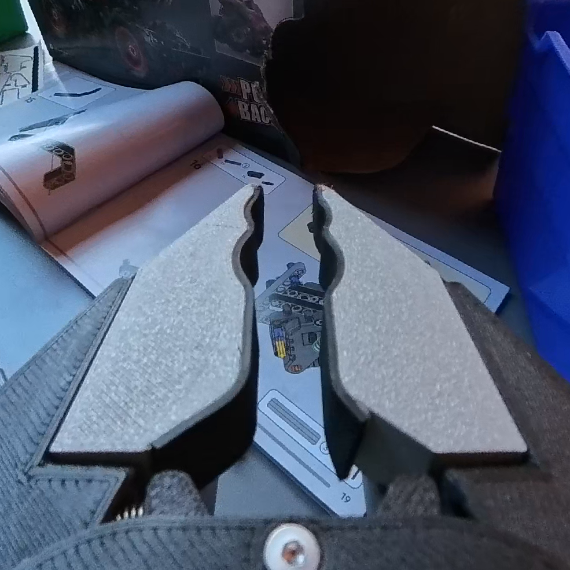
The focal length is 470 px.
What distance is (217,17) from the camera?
0.760 feet

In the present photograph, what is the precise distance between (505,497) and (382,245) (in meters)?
0.057

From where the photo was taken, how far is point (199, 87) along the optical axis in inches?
10.71

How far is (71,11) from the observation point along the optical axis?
1.013ft

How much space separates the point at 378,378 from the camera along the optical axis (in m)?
0.077

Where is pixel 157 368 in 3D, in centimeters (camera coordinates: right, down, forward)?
(-2.1, 1.2, 7.8)

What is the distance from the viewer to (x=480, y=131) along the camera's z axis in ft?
0.860

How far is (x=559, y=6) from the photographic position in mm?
180

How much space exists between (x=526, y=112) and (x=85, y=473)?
207 mm

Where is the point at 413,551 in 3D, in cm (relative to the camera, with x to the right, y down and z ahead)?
(1.4, 2.8, 5.4)

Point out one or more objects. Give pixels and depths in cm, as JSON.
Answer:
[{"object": "open instruction booklet", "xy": [107, 167], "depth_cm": 24.0}]

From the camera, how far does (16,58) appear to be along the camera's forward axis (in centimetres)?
37.4

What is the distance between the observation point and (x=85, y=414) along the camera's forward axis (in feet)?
0.234
